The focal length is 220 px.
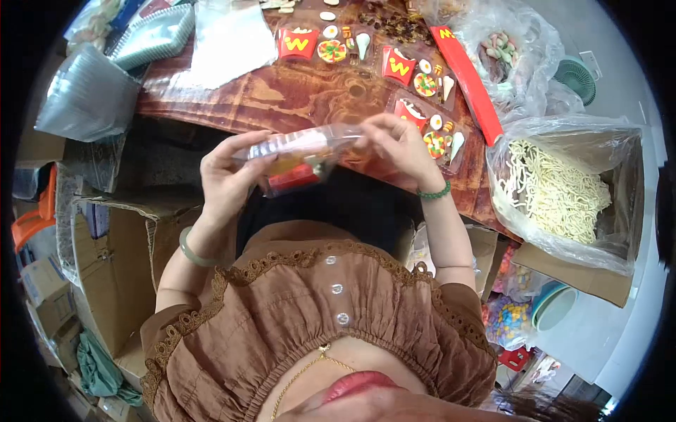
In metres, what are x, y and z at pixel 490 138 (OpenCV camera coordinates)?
(0.373, -0.195, 0.428)

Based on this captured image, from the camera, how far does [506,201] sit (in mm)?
493

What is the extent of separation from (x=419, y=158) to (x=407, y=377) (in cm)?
26.4

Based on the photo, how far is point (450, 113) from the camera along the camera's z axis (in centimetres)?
42.8

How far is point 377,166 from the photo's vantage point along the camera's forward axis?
0.399 meters

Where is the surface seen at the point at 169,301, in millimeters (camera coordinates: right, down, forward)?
(-250, 123, 216)

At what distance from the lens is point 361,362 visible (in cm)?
15.9

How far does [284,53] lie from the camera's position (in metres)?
0.306

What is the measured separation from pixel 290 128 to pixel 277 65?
0.137 metres

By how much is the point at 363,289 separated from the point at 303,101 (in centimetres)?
33.1

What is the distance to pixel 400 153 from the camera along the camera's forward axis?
27.7cm

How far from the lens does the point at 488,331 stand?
109.4 centimetres

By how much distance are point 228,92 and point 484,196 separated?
0.640 meters

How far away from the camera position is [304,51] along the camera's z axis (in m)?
0.313

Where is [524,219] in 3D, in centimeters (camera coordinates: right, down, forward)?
(48.8, 1.0, 42.9)

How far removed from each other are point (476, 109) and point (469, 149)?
0.347ft

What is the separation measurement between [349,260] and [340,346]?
0.308 ft

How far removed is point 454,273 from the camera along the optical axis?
13.20 inches
